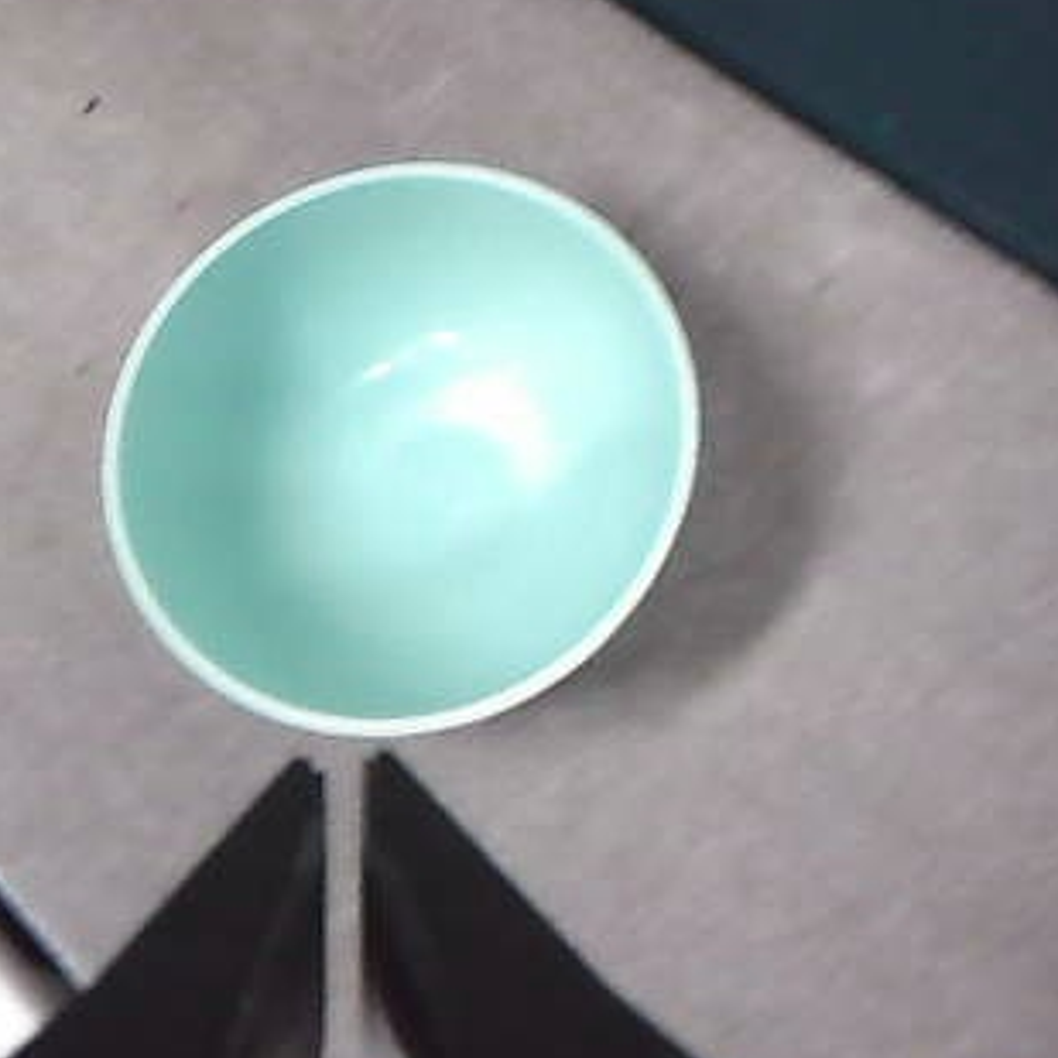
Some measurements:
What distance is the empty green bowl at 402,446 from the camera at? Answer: The distance between the camera and the empty green bowl at 402,446 comes out to 359 mm.
